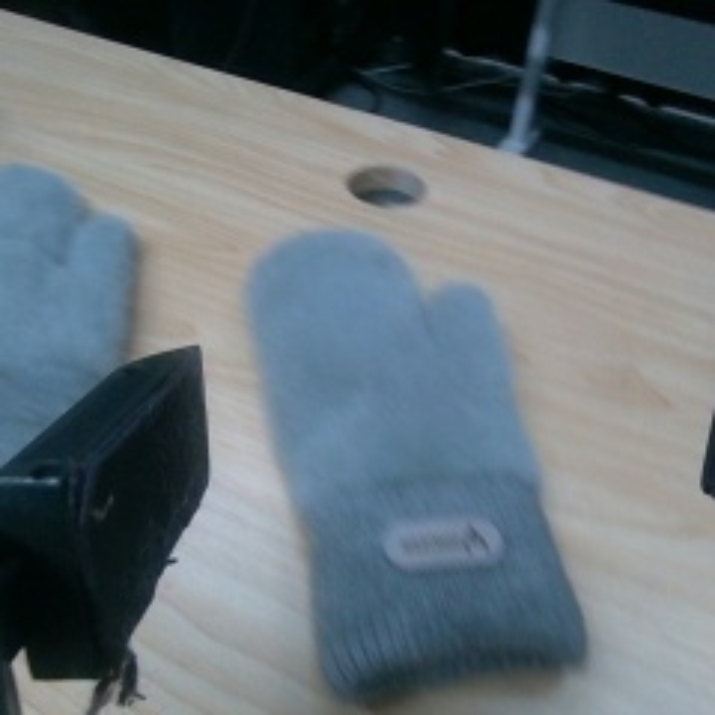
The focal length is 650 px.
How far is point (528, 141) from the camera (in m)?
1.704
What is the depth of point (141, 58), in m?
0.513
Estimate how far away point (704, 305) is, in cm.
35.1
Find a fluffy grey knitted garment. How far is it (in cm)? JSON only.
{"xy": [442, 594], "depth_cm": 18.9}
